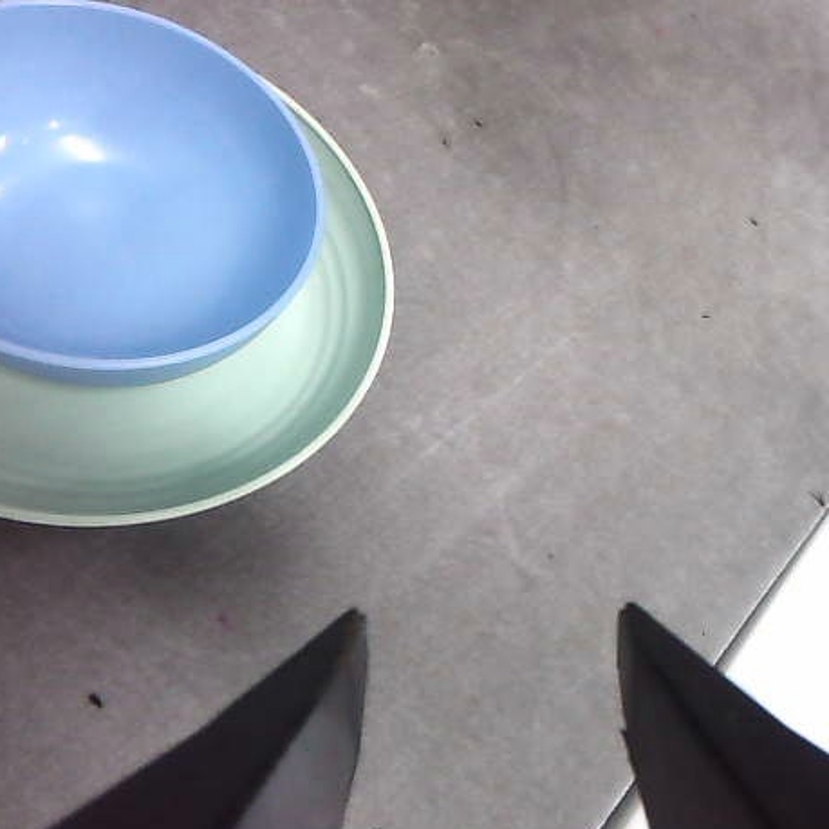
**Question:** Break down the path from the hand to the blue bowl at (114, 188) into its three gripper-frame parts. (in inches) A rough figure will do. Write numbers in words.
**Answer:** left by five inches, up by two inches, forward by eight inches

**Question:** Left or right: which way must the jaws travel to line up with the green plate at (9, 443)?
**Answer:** left

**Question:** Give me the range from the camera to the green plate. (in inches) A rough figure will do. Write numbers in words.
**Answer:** ten inches

